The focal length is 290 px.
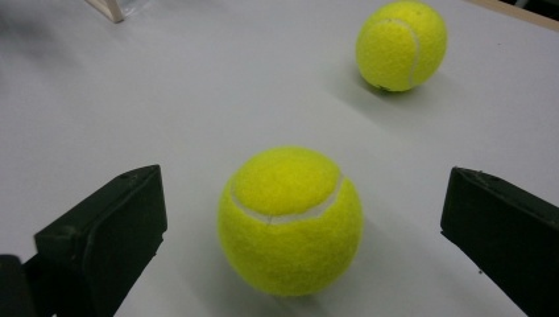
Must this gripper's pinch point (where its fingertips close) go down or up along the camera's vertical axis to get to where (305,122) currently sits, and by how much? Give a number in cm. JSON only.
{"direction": "up", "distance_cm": 3.2}

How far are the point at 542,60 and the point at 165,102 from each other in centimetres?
32.1

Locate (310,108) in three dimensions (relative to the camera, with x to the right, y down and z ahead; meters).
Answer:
(0.024, -0.037, 0.215)

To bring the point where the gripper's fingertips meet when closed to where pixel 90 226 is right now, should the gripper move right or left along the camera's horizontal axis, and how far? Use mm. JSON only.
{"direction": "left", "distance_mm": 46}

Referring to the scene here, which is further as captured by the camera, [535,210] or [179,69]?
[179,69]

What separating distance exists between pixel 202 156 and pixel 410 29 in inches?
6.21

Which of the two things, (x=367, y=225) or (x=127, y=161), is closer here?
(x=367, y=225)

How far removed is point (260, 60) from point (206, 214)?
0.145 m

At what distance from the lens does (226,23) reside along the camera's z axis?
0.281m

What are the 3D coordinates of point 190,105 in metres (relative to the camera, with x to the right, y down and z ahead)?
(-0.067, -0.040, 0.218)

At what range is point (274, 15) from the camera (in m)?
0.289

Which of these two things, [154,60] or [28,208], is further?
[154,60]

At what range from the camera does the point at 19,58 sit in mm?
252

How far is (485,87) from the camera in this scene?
0.228 m

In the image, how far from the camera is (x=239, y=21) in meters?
0.283

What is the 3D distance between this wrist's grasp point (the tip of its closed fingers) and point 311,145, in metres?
0.086

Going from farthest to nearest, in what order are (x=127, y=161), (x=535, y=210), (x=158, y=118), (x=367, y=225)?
1. (x=158, y=118)
2. (x=127, y=161)
3. (x=367, y=225)
4. (x=535, y=210)

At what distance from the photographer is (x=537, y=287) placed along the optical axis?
64 mm

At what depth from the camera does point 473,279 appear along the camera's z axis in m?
0.147

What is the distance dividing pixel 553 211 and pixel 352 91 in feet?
0.570

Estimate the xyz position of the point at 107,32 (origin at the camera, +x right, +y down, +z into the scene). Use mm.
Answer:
(-166, -122, 275)

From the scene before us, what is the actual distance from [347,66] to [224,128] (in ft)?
0.388

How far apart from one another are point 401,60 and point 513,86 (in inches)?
4.40

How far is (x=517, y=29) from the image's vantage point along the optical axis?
0.896 ft

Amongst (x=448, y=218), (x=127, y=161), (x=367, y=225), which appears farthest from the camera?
(x=127, y=161)

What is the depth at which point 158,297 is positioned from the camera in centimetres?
14.3

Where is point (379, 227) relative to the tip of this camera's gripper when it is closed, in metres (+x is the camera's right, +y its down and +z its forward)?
(0.048, 0.033, 0.051)
